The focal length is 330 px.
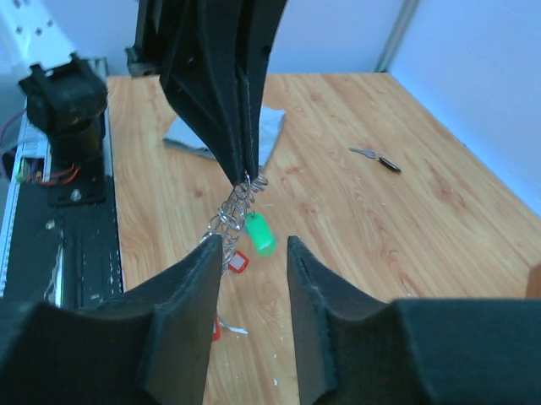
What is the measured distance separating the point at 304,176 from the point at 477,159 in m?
0.409

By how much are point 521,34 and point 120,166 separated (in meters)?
0.757

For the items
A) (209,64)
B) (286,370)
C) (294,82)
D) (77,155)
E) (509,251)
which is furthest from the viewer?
(294,82)

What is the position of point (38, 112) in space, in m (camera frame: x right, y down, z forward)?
(-0.274, -0.105, 0.388)

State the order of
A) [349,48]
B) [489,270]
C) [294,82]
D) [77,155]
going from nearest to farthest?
[77,155]
[489,270]
[294,82]
[349,48]

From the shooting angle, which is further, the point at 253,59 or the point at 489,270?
the point at 489,270

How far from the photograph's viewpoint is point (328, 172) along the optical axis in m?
0.581

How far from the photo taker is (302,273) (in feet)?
0.323

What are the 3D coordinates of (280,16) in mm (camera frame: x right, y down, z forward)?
(6, -96, 171)

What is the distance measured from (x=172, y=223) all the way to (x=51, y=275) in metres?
0.152

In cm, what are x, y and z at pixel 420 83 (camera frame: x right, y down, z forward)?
(39.2, -30.0, 83.9)

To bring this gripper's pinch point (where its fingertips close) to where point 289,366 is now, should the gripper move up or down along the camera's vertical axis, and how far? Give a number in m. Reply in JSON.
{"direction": "down", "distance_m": 0.161}

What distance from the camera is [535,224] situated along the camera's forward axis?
58.6cm

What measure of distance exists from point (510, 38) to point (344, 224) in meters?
0.511

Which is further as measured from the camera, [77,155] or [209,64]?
[77,155]

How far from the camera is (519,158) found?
0.642 meters

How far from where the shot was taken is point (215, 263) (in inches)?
5.12

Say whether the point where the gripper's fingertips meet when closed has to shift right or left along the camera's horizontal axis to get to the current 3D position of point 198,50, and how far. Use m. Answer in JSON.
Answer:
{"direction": "left", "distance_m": 0.032}

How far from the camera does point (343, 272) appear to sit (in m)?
0.448

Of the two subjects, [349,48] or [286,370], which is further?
[349,48]

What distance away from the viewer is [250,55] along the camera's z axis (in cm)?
17.7

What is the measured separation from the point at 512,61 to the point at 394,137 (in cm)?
25.5

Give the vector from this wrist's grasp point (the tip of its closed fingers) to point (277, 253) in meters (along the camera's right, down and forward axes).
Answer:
(0.020, 0.053, 0.300)

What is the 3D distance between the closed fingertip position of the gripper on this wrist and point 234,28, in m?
0.106

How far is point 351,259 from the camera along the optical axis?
1.523ft

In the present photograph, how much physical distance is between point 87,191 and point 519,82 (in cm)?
78.3

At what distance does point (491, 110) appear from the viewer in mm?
680
